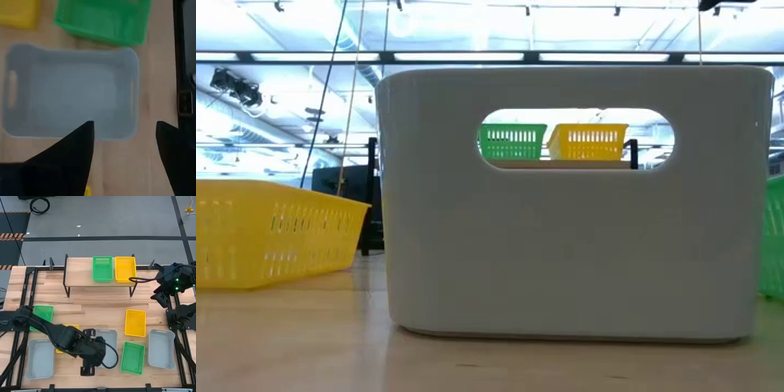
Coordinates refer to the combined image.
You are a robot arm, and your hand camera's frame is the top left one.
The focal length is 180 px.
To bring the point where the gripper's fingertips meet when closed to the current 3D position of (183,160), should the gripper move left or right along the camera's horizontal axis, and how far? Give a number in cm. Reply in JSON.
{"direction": "right", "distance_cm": 1.8}

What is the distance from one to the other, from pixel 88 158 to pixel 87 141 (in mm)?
11

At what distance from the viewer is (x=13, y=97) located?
0.34 m

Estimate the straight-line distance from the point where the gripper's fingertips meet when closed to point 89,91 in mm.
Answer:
235

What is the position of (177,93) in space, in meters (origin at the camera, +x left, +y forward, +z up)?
(-0.158, 0.339, 0.008)

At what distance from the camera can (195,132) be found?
0.991 ft

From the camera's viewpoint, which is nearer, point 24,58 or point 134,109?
point 24,58

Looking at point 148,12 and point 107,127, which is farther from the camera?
point 107,127

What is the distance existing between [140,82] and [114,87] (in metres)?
0.05

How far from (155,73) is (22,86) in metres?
0.26

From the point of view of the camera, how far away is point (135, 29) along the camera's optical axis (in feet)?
1.06

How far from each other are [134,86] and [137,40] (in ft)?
0.28

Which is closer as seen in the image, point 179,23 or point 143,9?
point 143,9

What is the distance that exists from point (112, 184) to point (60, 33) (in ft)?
1.00

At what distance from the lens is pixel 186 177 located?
2.77 inches

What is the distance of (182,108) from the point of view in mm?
313

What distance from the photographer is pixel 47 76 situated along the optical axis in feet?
1.12

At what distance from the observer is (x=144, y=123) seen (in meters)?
0.34

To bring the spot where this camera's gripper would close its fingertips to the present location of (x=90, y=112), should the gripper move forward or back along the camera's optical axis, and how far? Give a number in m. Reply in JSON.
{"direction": "forward", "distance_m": 0.228}

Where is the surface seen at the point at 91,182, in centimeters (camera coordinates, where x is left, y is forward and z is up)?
(1.1, 32.8, -15.8)

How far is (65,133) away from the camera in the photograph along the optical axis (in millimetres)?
333

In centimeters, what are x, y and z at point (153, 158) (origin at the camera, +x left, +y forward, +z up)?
(-10.7, 33.2, -11.6)

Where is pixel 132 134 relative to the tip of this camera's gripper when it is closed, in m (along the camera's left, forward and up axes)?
(-0.047, 0.226, -0.050)

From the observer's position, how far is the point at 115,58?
13.51 inches
